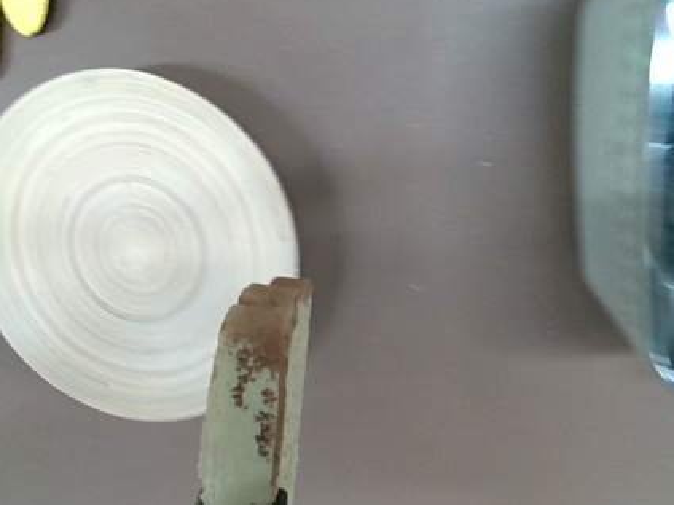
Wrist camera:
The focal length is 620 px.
the toast at pixel <255, 410> distance from viewpoint ... 13.4cm.
d(the spot at pixel <435, 440>, the toast at pixel <255, 410>) ... 44.3cm.
true distance the spot at pixel <86, 480> to the spot at pixel <470, 397> ... 40.8cm.
viewer distance to the spot at pixel <443, 112> ... 47.8cm.
